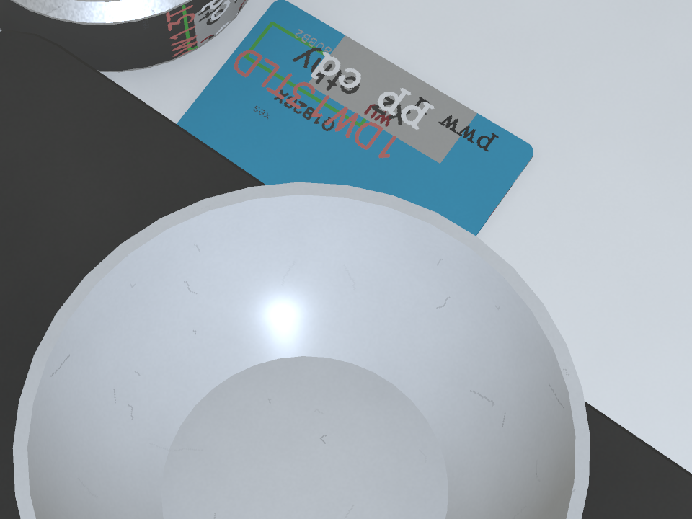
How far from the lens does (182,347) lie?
1.633 feet

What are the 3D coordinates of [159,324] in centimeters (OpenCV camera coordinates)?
(-4.1, 1.4, 49.4)

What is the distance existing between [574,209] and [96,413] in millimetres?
173

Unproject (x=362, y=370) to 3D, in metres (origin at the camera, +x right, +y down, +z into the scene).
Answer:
(0.004, 0.025, 0.503)

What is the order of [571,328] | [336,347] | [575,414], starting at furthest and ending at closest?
[571,328] → [336,347] → [575,414]

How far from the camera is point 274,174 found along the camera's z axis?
2.000 feet

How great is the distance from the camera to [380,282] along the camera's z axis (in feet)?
1.631

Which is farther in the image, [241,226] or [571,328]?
[571,328]

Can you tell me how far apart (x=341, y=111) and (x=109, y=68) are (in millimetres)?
64

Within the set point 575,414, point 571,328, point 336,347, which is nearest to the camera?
point 575,414

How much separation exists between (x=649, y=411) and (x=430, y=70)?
0.376 feet

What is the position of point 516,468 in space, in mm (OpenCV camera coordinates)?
(36, 45, 481)

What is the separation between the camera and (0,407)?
504 mm

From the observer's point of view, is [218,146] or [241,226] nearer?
[241,226]

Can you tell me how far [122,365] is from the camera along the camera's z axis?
1.607ft

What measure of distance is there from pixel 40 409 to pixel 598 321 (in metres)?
0.180

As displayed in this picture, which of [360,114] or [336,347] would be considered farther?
[360,114]

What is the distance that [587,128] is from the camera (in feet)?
2.020

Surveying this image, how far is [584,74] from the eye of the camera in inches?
24.51

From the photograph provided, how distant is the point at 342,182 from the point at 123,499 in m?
0.150

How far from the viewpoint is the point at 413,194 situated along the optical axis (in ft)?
1.991

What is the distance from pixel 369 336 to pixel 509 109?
5.35 inches

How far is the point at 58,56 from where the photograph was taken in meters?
0.541
